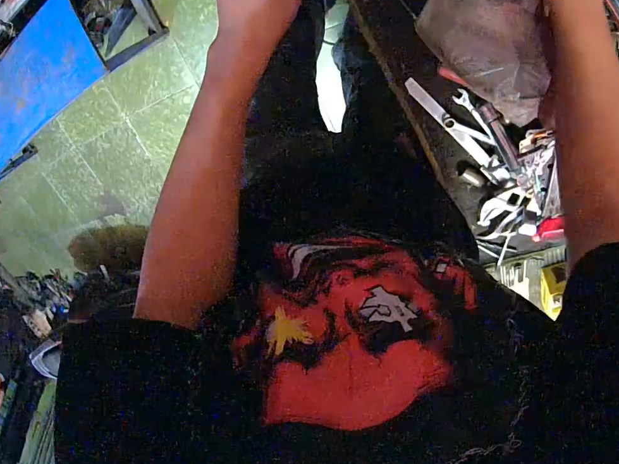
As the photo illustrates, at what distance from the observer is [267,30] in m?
0.270

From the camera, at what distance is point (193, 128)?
297mm

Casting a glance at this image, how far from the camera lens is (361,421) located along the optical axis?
0.651 feet

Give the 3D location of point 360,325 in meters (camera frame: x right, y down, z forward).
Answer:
(0.033, 0.063, 0.256)

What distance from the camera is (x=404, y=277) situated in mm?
293

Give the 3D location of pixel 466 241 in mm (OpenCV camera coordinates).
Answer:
(180, 13, 427)

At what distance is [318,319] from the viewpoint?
0.290 m

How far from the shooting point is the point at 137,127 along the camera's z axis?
1.432m

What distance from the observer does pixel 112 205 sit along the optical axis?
174.0 centimetres

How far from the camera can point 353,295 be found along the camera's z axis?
275mm

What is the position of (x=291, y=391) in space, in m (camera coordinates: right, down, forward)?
(-0.014, 0.098, 0.227)

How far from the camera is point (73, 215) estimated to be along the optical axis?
1.948 meters

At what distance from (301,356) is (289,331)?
27mm
